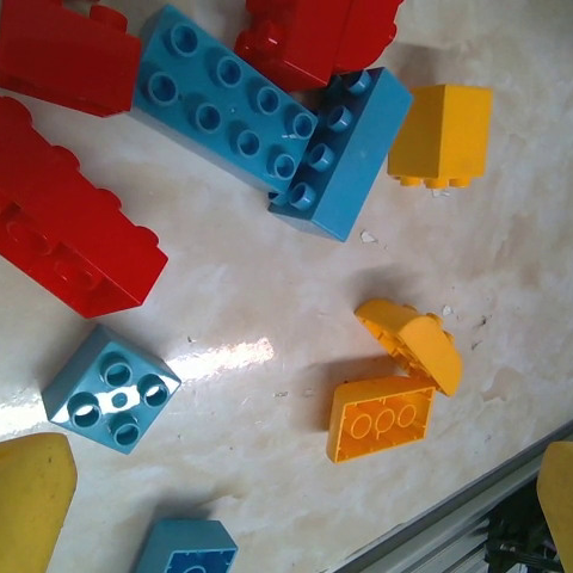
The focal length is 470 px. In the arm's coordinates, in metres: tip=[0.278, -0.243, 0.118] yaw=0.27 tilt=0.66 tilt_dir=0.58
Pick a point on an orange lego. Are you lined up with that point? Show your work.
Orange lego: pixel (379, 414)
Spot straight below the gripper: (141, 322)
Offset right in the image ≈ 0.105 m
Offset up in the image ≈ -0.063 m
Image right, in the arm's axes = (cos(yaw), sin(yaw)) = (cos(0.27), sin(0.27)) = (0.964, 0.267)
Image up, in the arm's axes = (-sin(yaw), cos(yaw)) = (-0.267, 0.964)
Move = offset right × image right + offset up × image up = 0.105 × (0.964, 0.267) + (-0.063) × (-0.267, 0.964) = (0.118, -0.033) m
Target = tip + move = (0.278, -0.243) + (0.118, -0.033) = (0.396, -0.276) m
Length of the move = √(0.118² + (-0.033)²) = 0.123 m
Lined up (within 0.02 m)? 0.123 ≥ 0.02, so no
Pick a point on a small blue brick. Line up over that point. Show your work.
Small blue brick: pixel (111, 390)
Spot straight below the gripper: (141, 322)
Offset right in the image ≈ -0.017 m
Offset up in the image ≈ -0.015 m
Image right, in the arm's axes = (cos(yaw), sin(yaw)) = (cos(0.27), sin(0.27)) = (0.964, 0.267)
Image up, in the arm's axes = (-sin(yaw), cos(yaw)) = (-0.267, 0.964)
Move = offset right × image right + offset up × image up = -0.017 × (0.964, 0.267) + (-0.015) × (-0.267, 0.964) = (-0.012, -0.019) m
Target = tip + move = (0.278, -0.243) + (-0.012, -0.019) = (0.266, -0.262) m
Length of the move = √((-0.012)² + (-0.019)²) = 0.022 m
Lined up to begin with (within 0.02 m)? 0.022 ≥ 0.02, so no
